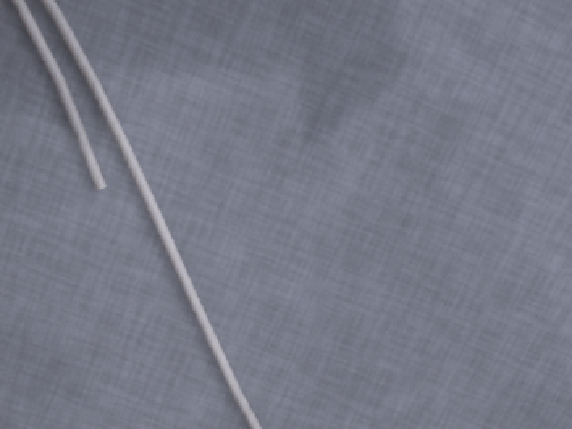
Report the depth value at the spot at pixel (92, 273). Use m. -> 0.227 meters.
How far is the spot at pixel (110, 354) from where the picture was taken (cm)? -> 23.2 centimeters.
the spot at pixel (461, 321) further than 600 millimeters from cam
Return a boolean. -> False
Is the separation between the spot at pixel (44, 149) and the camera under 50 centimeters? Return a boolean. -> True
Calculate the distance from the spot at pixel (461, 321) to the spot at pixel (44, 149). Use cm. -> 17.4 centimeters.
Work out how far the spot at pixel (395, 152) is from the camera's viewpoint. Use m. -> 0.234 meters.
